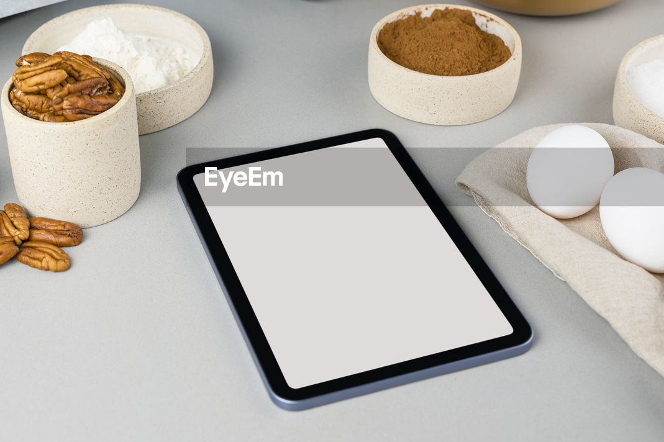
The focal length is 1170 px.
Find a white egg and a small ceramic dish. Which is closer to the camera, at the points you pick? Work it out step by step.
White egg: pixel (647, 218), depth ≈ 59.1 cm
Small ceramic dish: pixel (146, 25), depth ≈ 76.3 cm
Depths: 59.1 < 76.3
Answer: white egg
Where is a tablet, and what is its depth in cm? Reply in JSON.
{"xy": [347, 268], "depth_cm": 62.1}
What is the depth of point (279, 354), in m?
0.575
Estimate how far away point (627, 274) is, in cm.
58.7
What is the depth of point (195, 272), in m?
0.626
